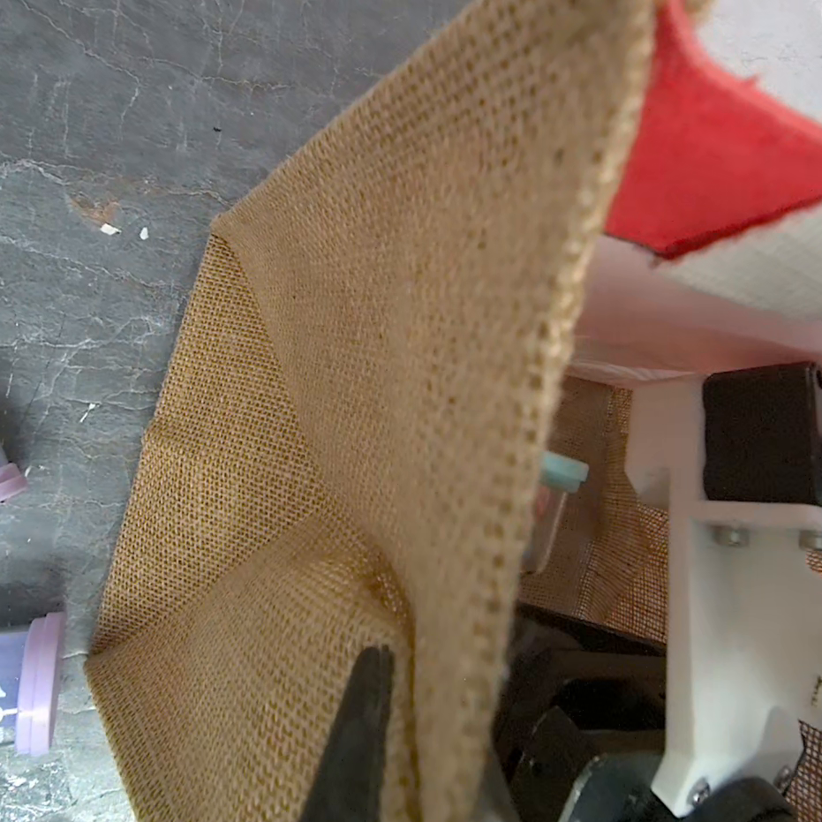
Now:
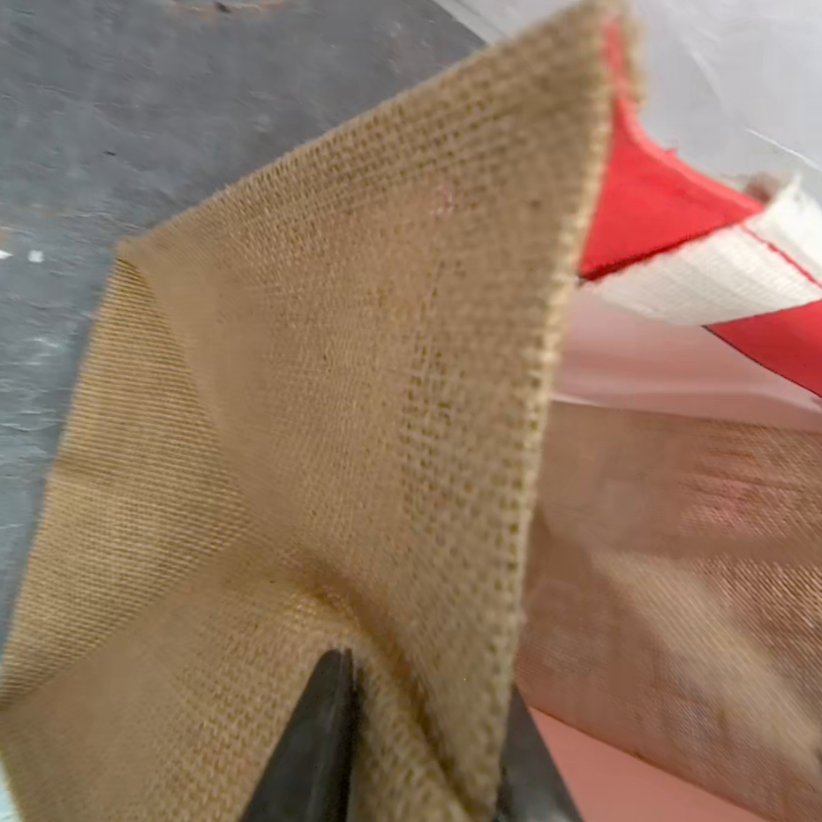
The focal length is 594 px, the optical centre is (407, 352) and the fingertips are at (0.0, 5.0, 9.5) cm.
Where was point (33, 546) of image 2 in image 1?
[129, 506]
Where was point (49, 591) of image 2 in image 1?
[141, 548]
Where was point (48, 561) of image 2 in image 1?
[140, 520]
